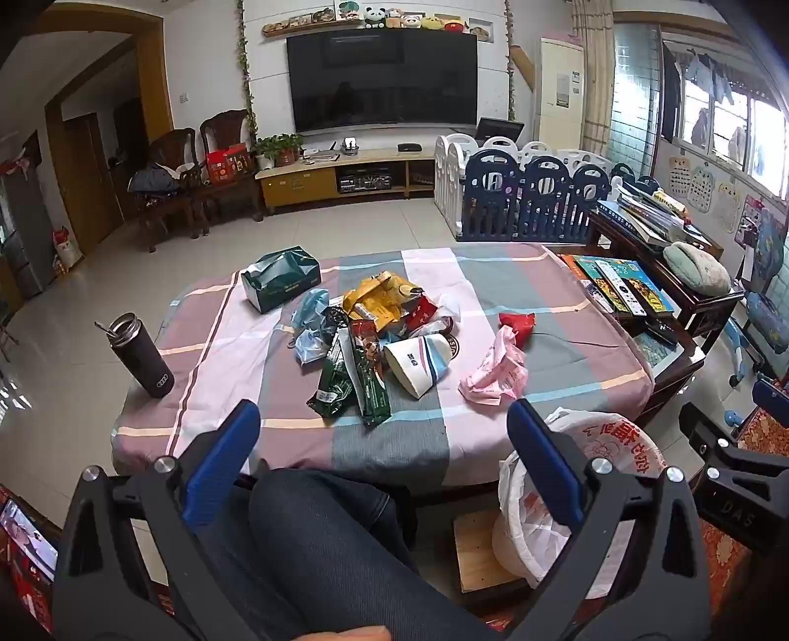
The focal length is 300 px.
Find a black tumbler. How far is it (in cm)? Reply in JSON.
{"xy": [132, 343], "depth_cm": 36.4}
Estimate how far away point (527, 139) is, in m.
2.464
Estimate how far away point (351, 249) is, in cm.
181.7
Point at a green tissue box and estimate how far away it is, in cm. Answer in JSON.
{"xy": [283, 274], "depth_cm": 60.2}
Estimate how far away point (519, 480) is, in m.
0.307
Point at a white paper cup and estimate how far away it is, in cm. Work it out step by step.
Position in the image: (417, 361)
Edge pixels: (395, 376), (448, 343)
Span in pixels = √((448 − 395)² + (376 − 343)²) = 62 px
True span ≈ 9.3 cm
Distance from the camera = focal length × true span ÷ span in pixels = 300 × 9.3 ÷ 62 = 45.0 cm
